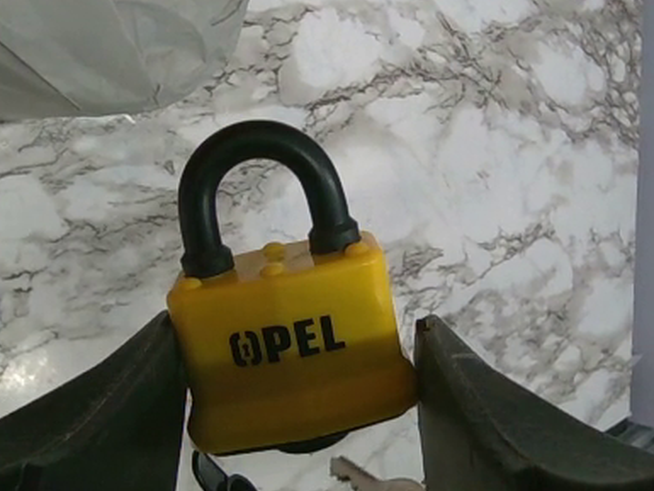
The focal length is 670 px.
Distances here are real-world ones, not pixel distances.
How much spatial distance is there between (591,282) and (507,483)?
0.566 meters

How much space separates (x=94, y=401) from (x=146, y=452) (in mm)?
19

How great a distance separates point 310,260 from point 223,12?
98 millimetres

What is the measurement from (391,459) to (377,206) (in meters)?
0.166

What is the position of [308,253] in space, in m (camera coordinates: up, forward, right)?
(-0.002, 0.135, -0.004)

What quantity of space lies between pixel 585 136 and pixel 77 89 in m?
0.487

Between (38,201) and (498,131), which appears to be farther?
(498,131)

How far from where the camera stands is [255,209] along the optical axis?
34.4 cm

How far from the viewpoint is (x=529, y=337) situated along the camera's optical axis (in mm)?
530

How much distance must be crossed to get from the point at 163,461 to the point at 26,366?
0.181 meters

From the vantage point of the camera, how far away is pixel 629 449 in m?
0.073

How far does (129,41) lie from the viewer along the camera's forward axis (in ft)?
0.551

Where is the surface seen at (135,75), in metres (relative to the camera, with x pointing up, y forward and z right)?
(0.044, 0.173, -0.050)

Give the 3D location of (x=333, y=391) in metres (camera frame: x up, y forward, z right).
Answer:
(-0.029, 0.131, 0.001)

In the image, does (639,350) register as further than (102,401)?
Yes

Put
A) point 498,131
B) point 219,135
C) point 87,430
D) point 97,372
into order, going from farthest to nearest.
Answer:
1. point 498,131
2. point 219,135
3. point 97,372
4. point 87,430

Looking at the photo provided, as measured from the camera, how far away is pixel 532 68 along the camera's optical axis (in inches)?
19.67

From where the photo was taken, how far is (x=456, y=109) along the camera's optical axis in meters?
0.444

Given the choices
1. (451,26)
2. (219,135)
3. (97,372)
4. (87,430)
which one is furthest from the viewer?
(451,26)

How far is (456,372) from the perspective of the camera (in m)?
0.106

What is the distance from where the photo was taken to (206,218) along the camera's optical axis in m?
0.129

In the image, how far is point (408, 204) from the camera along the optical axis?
0.421 metres
